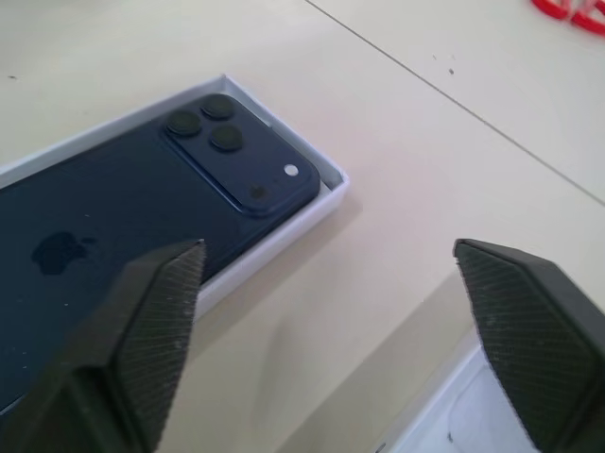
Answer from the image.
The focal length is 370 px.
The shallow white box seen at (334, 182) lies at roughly 184mm from the camera.
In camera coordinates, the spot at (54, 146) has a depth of 168mm.
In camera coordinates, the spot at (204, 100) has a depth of 183mm.
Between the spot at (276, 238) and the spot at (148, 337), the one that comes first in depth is the spot at (148, 337).
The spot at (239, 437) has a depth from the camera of 127mm.
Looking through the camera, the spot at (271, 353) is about 146mm away.
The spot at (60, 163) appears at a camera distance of 154mm.
